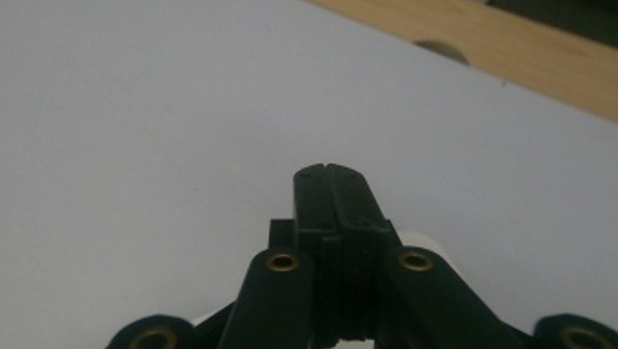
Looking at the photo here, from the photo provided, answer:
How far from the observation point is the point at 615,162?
8.18 inches

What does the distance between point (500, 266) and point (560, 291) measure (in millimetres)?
24

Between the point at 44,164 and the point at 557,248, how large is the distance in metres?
0.246

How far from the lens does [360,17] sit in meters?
0.260

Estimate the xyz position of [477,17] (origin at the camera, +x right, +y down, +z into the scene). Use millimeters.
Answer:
(110, -103, 265)

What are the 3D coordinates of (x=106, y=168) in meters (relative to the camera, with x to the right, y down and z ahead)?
(-0.102, -0.003, 0.191)

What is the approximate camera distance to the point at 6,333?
0.149m

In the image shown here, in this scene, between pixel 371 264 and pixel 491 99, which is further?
pixel 491 99

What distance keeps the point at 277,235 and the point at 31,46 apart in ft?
0.803

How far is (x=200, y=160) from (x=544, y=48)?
21.8cm

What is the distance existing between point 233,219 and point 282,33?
131mm

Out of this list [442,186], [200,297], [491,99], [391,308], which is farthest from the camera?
[491,99]

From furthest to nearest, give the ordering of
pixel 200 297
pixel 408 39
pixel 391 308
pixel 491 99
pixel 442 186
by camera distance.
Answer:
pixel 408 39 > pixel 491 99 > pixel 442 186 > pixel 200 297 > pixel 391 308

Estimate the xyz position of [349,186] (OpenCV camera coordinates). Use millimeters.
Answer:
(9, 3, 91)

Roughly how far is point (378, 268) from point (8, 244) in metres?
0.177

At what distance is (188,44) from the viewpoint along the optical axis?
0.790 feet

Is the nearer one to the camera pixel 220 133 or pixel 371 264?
pixel 371 264

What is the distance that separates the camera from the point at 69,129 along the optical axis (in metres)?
0.203

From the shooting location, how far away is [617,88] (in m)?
0.233

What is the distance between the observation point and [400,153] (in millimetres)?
202

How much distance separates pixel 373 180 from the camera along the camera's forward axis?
19.3 cm

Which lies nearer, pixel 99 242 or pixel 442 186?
pixel 99 242

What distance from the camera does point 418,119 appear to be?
0.215 m
